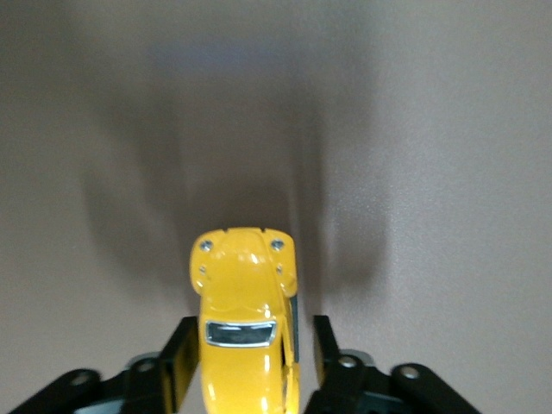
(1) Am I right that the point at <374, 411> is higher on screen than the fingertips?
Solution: no
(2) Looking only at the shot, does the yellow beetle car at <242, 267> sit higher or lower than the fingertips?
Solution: higher
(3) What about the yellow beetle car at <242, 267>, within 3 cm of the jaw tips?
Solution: no
